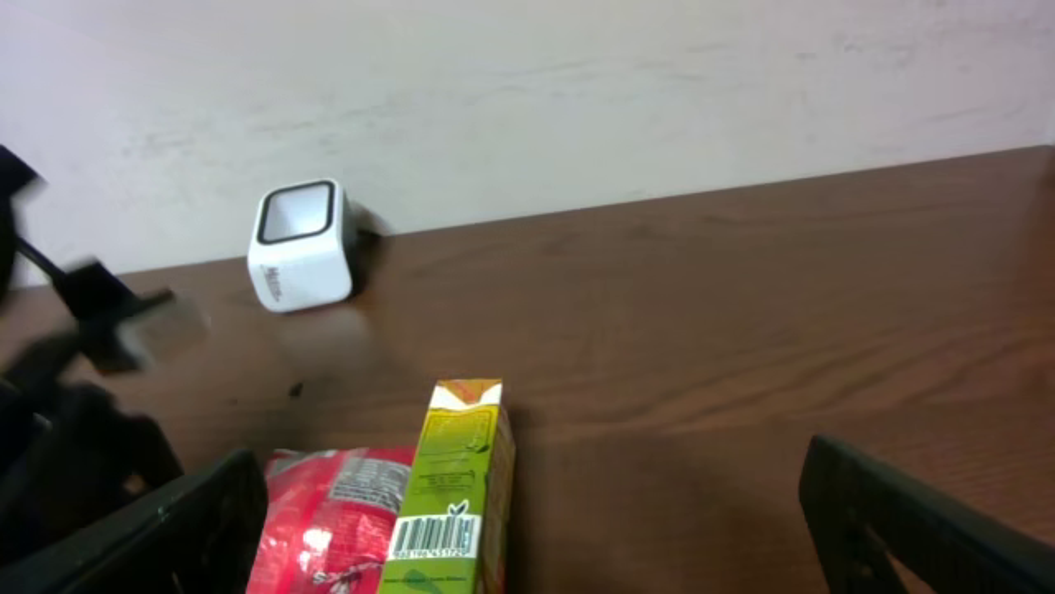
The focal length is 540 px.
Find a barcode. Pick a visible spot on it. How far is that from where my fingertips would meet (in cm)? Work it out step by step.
Where the fingertips would meet: pixel (521, 491), depth ≈ 9.5 cm
Barcode: pixel (431, 537), depth ≈ 21.5 cm
Forward = object depth - fingertip depth = 21.5 - 9.5 = 12.0 cm
Right of the fingertips ≈ -3.7 cm
Down from the fingertips ≈ 6.3 cm
Distance = sqrt(forward^2 + right^2 + down^2) = sqrt(12.0^2 + (-3.7)^2 + 6.3^2) = 14.0 cm
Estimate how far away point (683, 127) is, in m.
0.566
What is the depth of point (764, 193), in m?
0.574
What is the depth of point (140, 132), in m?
0.572
